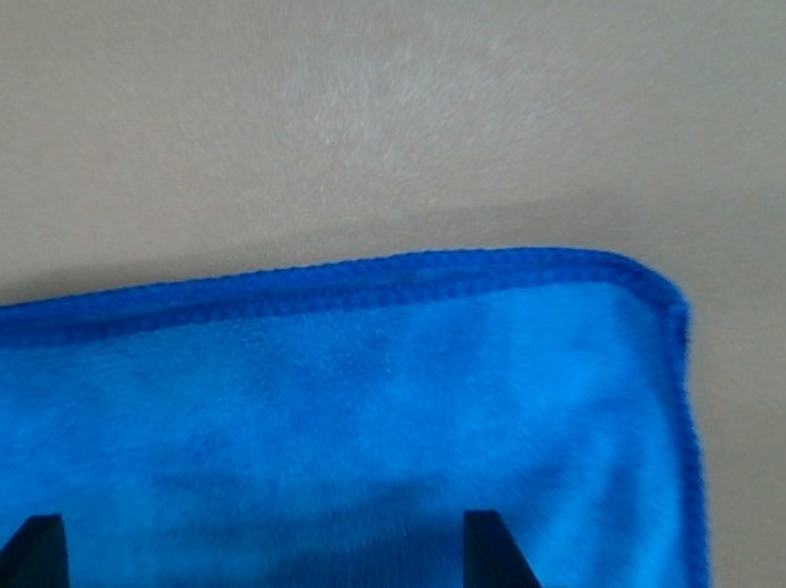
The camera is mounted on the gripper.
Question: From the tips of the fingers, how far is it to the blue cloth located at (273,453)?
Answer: 1.8 cm

